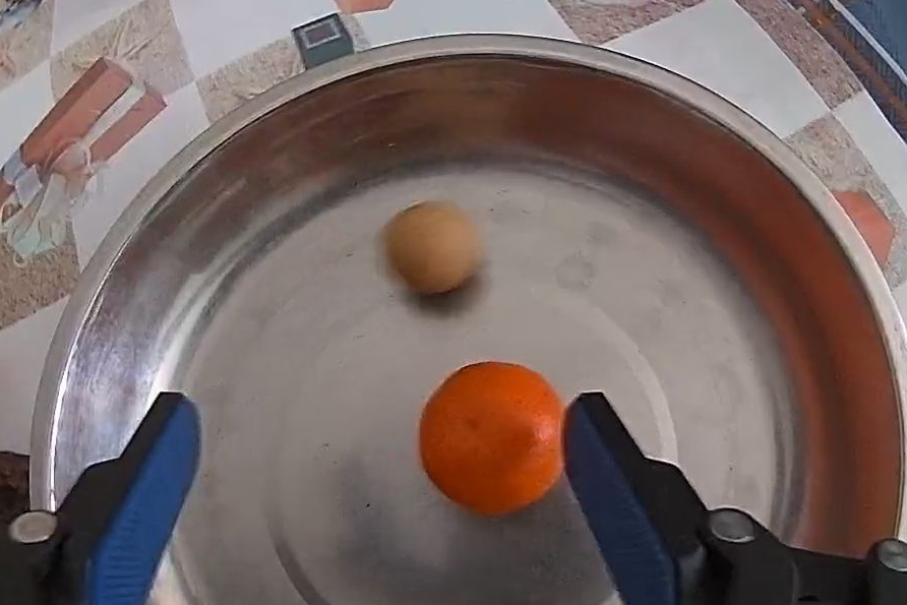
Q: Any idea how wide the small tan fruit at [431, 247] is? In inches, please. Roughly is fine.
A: 1 inch
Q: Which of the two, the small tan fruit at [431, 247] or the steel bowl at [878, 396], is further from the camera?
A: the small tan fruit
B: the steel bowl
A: A
